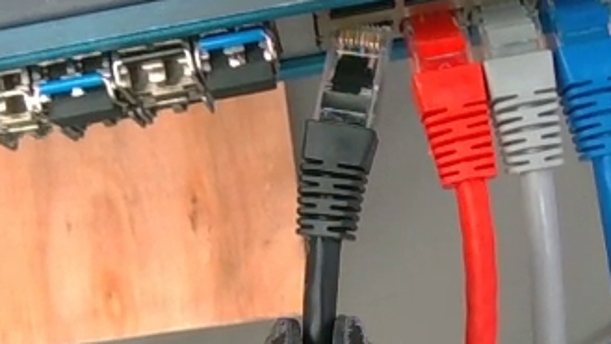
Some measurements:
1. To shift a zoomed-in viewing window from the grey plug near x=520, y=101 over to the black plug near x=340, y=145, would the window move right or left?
left
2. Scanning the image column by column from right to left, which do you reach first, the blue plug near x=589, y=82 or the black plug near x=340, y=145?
the blue plug
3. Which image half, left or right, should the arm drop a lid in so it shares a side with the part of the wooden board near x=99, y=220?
left
